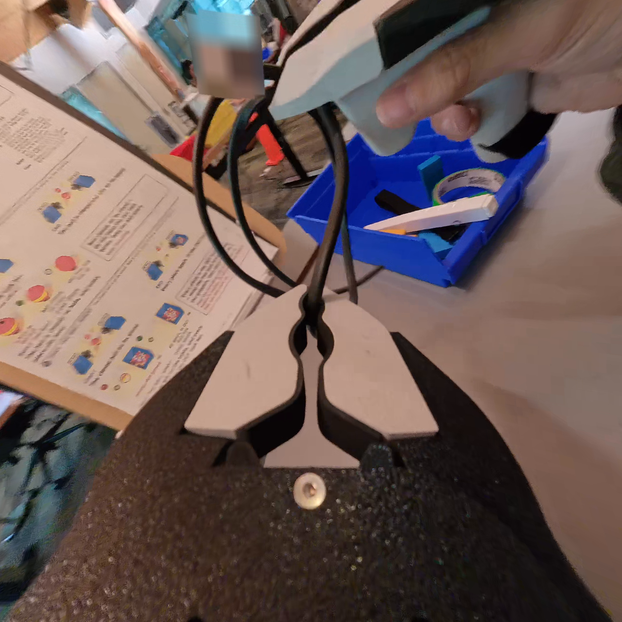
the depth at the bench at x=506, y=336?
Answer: roughly 0.269 m
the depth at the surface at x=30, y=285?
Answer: roughly 0.296 m
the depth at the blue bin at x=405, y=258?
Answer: roughly 0.325 m
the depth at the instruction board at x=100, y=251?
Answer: roughly 0.325 m
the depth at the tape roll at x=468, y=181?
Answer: roughly 0.385 m
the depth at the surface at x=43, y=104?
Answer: roughly 0.333 m
